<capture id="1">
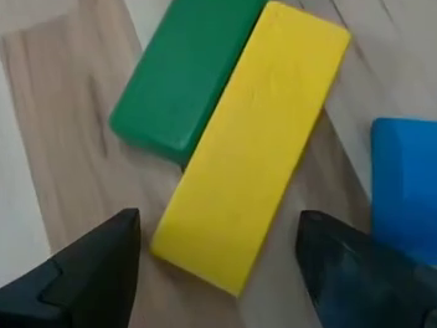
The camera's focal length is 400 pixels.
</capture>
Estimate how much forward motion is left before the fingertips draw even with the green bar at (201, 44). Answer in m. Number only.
0.012
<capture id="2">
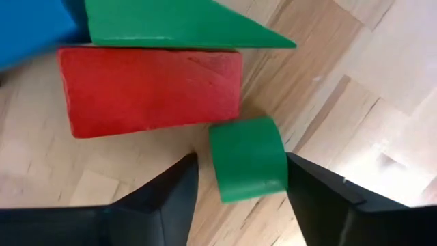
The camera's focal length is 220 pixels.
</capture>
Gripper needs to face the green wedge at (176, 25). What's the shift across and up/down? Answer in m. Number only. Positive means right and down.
(-0.023, -0.060)
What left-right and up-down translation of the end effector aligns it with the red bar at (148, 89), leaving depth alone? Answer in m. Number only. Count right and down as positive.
(-0.036, -0.040)
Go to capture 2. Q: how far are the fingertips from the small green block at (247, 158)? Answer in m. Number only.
0.020
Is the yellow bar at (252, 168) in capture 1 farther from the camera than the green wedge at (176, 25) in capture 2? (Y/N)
Y.
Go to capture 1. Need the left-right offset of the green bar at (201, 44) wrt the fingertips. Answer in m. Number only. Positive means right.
-0.007
